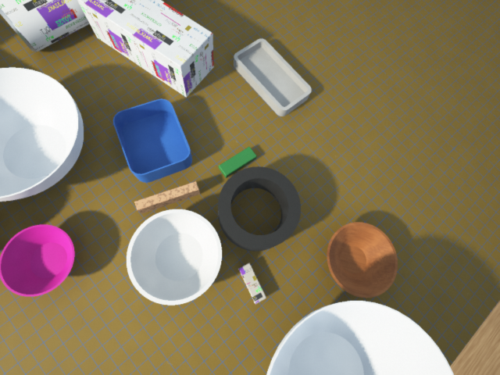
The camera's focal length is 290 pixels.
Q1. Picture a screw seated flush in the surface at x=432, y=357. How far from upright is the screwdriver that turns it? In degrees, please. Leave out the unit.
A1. 77

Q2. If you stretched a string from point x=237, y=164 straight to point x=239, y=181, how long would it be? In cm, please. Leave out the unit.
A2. 5.3

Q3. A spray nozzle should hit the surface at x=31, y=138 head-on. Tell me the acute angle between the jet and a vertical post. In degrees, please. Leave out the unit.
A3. 0

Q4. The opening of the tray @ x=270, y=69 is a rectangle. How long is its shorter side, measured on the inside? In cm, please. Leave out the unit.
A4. 5.6

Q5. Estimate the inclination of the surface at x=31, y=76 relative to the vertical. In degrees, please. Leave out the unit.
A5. 7

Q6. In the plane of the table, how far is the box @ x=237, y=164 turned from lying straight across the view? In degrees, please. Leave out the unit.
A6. 36

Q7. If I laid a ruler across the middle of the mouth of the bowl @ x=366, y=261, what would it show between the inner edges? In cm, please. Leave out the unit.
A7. 9.2

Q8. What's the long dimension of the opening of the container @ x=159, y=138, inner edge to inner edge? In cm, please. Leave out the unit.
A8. 9.9

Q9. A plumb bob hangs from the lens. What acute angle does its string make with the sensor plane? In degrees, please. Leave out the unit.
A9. 73

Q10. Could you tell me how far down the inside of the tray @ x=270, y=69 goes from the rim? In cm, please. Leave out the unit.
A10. 1.3

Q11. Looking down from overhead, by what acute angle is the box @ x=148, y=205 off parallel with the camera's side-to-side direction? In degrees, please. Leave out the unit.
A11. 21

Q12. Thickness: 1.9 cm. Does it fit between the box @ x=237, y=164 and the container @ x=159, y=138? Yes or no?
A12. yes

